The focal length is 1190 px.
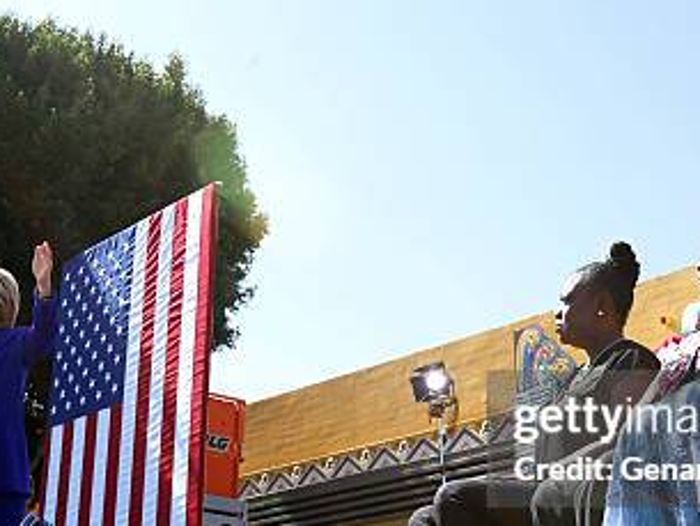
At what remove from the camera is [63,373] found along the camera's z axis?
9108 mm

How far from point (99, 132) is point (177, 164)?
1193 mm

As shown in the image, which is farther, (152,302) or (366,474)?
(366,474)

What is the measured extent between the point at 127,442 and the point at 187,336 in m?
0.91

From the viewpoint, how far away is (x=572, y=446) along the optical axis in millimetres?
2593

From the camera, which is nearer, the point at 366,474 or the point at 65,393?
the point at 65,393

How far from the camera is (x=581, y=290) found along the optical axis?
9.46 feet

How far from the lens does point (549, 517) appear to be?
2515 millimetres

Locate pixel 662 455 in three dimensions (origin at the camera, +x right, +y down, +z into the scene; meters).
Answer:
(0.53, 0.33, 2.00)

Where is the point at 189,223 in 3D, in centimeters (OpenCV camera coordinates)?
(-109, -26, 809)

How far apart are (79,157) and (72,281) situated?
217 inches

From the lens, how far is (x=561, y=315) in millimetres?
2916

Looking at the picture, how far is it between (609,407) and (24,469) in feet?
5.27

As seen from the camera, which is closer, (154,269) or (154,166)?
(154,269)

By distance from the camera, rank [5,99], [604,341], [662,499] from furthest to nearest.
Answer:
1. [5,99]
2. [604,341]
3. [662,499]

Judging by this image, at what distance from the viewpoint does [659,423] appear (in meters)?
2.04

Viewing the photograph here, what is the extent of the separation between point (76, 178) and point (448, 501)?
12.3 metres

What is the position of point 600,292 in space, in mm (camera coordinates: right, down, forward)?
(609, 73, 2881)

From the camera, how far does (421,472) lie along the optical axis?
49.6ft

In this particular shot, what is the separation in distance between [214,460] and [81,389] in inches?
287

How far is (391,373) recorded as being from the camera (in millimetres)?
17097

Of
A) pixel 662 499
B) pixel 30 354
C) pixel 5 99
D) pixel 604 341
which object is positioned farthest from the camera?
pixel 5 99

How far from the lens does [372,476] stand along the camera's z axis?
1570cm
